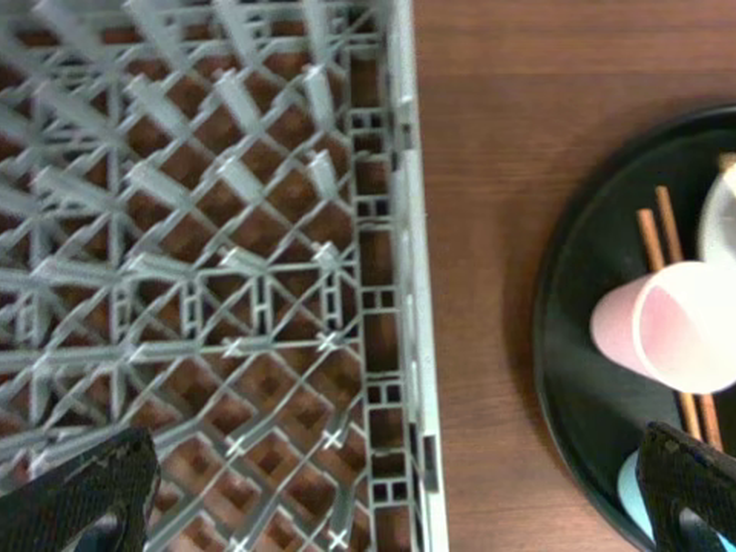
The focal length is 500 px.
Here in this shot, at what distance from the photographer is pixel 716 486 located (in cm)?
6.9

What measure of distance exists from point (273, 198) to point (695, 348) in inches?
11.93

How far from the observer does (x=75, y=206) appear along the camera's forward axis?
0.377 m

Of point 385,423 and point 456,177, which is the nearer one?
point 385,423

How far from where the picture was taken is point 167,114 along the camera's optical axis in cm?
34.5

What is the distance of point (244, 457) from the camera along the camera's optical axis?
36.1 cm

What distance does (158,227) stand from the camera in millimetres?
365

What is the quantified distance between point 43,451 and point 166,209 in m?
0.186

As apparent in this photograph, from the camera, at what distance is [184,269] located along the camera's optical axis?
351mm

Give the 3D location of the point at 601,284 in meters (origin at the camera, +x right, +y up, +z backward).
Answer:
(0.179, -0.006, -0.369)

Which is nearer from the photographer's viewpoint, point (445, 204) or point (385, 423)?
point (385, 423)

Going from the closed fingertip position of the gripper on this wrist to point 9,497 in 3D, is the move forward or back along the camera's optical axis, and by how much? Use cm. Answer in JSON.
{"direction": "back", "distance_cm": 2.5}

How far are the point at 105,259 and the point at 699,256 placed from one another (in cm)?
44.3

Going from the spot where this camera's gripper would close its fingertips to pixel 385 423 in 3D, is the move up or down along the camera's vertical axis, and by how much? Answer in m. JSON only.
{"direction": "down", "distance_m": 0.072}

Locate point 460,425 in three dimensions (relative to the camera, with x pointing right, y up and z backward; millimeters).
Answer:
(69, -111, -365)

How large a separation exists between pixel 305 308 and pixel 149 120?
0.187 meters

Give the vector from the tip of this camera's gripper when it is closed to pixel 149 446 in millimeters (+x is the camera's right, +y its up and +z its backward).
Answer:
(-47, 1, -2)

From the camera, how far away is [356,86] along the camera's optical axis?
388mm

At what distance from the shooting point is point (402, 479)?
34.4cm

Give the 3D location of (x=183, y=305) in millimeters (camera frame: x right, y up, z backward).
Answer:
(-131, -21, -363)

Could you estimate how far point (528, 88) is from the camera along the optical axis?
391 millimetres

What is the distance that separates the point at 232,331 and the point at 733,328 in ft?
1.074

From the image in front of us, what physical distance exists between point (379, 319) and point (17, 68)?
13.14 inches

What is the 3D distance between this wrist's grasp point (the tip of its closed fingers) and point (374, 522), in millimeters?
282
